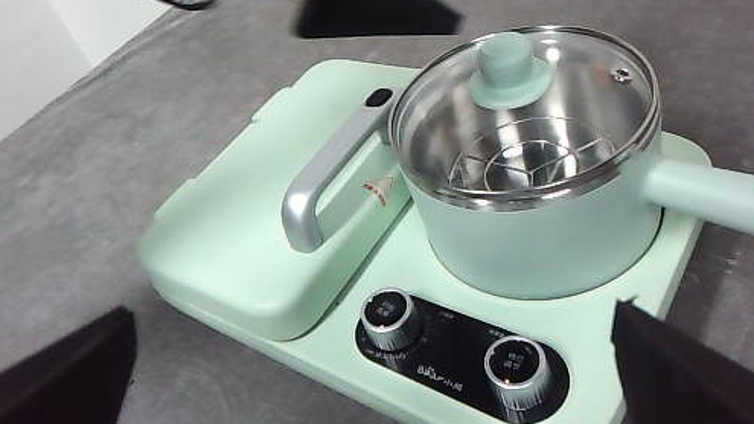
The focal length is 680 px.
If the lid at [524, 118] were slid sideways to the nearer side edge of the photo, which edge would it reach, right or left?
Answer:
right
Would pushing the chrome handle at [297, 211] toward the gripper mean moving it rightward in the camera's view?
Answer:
yes
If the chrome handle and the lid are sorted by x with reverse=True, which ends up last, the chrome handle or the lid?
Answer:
the chrome handle
